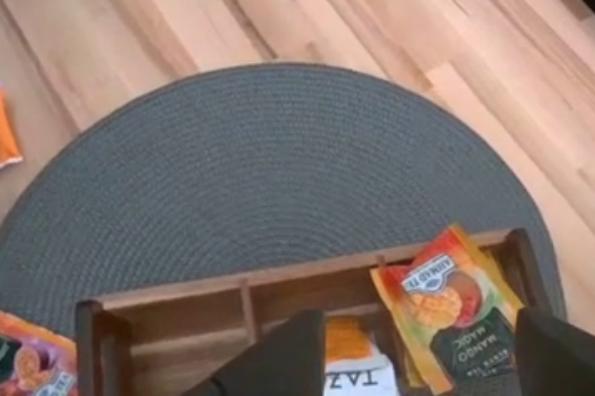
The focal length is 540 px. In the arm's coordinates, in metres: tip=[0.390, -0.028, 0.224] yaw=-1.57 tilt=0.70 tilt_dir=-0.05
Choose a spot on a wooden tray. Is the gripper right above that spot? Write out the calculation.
Wooden tray: pixel (229, 323)
Spot straight below the gripper: (381, 388)
Offset right in the picture ≈ -0.087 m
Offset up in the picture ≈ 0.040 m
Picture right, in the arm's axes = (cos(yaw), sin(yaw)) = (cos(-1.57), sin(-1.57)) = (0.001, -1.000)
Picture up, in the arm's axes = (-sin(yaw), cos(yaw)) = (1.000, 0.001)
Move = offset right * picture right + offset up * picture up = -0.087 * (0.001, -1.000) + 0.040 * (1.000, 0.001) = (0.040, 0.087) m
New position = tip + move = (0.390, -0.028) + (0.040, 0.087) = (0.430, 0.059) m
Length of the move = sqrt(0.040^2 + 0.087^2) = 0.096 m
Lined up (within 0.02 m)? 0.096 >= 0.02, so no
